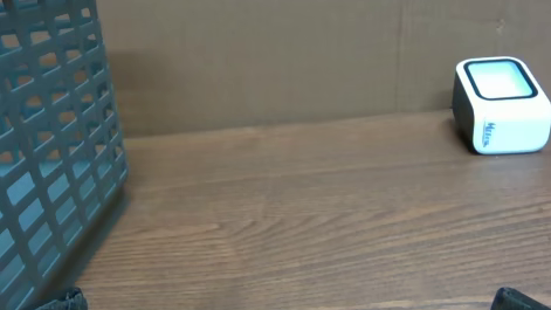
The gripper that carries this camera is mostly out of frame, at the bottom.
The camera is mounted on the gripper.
Query: How far to go forward till I'm level with the scanner? I need it in centimetres.
Result: 36.5
Query: Where's the scanner relative to the claw, left or right?
Result: right
